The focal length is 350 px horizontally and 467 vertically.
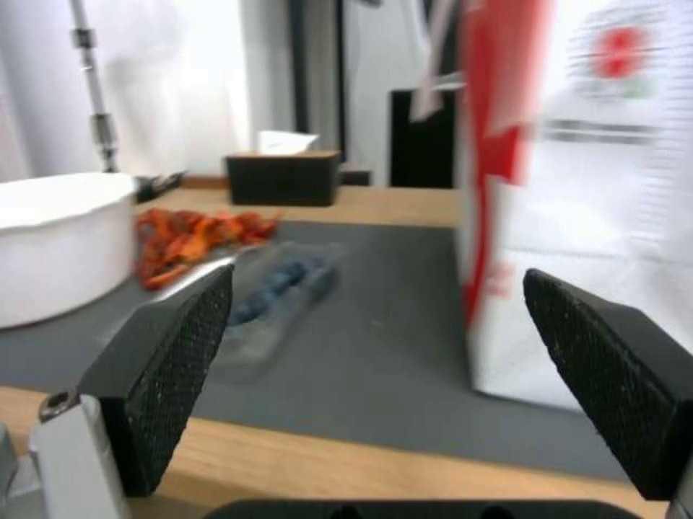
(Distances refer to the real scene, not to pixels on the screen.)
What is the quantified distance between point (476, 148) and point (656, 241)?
0.436ft

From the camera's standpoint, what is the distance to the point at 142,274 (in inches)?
17.97

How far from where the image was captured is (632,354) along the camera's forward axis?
0.075m

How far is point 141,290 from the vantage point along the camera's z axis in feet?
1.469

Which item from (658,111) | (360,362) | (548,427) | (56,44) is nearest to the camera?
(658,111)

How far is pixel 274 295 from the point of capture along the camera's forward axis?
1.286 feet

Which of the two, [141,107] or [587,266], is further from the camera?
[141,107]

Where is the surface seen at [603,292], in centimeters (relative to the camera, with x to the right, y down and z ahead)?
(17.7, 1.5, 24.1)

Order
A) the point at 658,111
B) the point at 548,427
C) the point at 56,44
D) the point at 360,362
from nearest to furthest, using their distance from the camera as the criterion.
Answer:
the point at 658,111 → the point at 548,427 → the point at 360,362 → the point at 56,44

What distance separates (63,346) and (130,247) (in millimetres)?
138

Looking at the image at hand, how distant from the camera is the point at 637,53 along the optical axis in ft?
0.661

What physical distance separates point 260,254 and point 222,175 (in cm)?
45.1

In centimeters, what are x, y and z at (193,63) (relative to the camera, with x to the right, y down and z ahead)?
(-37.8, -36.7, 84.0)

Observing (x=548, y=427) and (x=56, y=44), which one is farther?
(x=56, y=44)

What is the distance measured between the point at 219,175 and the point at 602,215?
0.833 meters

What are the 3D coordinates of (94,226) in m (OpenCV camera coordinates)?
(-0.293, -0.033, 0.400)

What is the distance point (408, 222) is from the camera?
24.76 inches

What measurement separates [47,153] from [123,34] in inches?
15.51

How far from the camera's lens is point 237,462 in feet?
0.803

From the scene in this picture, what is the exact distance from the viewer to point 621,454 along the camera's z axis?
80 mm

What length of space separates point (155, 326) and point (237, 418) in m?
0.211

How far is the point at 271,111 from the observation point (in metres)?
0.947

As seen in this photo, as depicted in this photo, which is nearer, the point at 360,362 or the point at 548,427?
the point at 548,427
